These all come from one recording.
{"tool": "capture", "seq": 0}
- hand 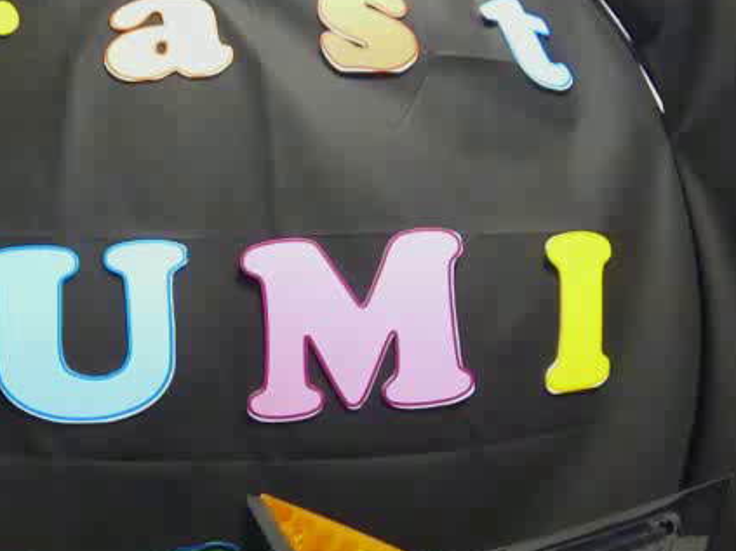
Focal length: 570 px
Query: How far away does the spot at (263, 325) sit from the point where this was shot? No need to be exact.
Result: 89 cm
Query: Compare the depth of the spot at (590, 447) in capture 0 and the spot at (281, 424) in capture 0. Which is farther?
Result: the spot at (590, 447) in capture 0
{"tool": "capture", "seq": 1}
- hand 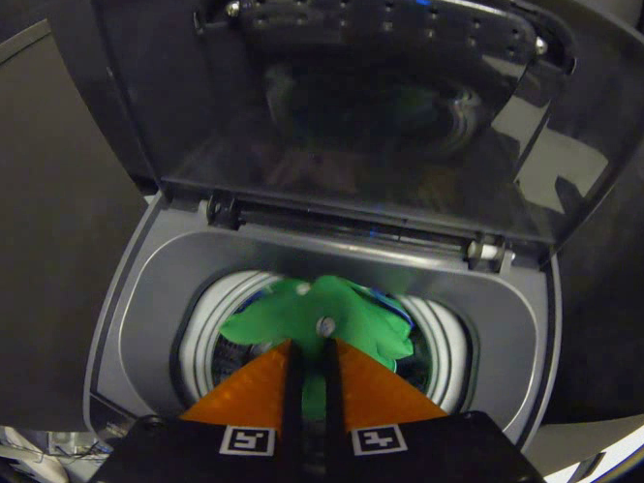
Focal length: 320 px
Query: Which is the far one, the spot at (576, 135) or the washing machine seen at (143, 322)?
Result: the washing machine seen at (143, 322)
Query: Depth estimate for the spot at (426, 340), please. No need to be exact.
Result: 32 cm
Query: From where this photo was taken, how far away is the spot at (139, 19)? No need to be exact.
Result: 12 cm
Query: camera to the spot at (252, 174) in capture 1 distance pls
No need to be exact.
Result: 23 cm
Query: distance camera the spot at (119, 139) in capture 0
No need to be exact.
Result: 89 cm
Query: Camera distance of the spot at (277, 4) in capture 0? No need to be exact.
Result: 105 cm
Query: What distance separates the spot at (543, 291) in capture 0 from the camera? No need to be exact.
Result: 105 cm
